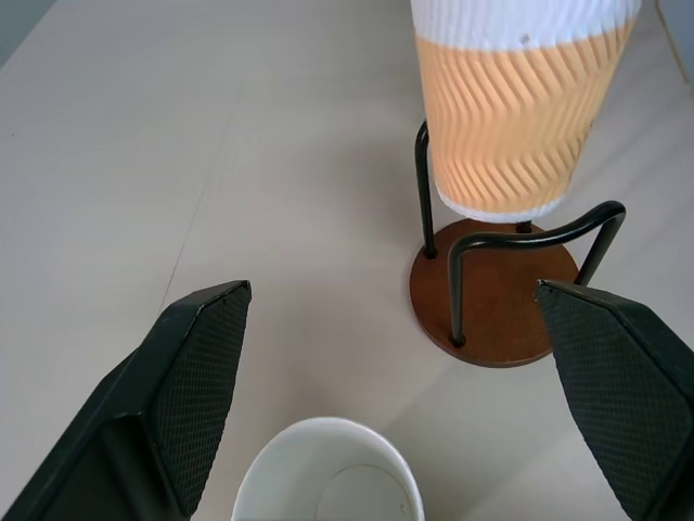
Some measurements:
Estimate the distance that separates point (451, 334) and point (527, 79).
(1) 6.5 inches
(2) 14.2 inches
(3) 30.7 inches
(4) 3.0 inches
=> 1
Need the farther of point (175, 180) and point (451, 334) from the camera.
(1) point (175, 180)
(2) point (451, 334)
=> 1
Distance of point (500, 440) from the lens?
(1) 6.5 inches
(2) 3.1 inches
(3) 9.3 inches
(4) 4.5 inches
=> 3
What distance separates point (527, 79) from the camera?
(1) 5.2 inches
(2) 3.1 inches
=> 1
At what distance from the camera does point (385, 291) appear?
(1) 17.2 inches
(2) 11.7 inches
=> 2
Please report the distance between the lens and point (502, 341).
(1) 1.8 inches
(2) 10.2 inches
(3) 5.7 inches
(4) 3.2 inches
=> 2
